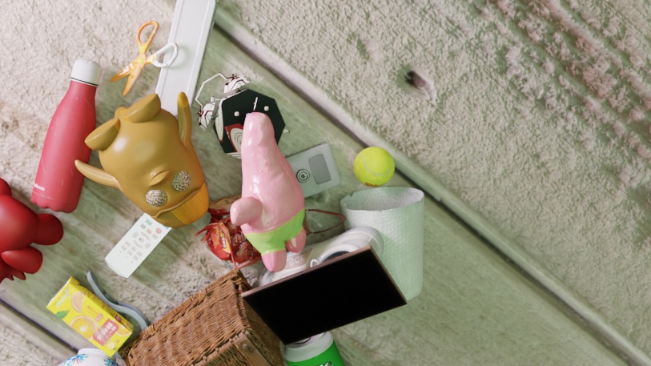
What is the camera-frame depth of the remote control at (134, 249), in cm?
121.0
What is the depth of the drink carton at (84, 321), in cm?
119.7
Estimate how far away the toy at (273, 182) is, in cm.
110.6
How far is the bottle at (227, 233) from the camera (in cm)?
118.5
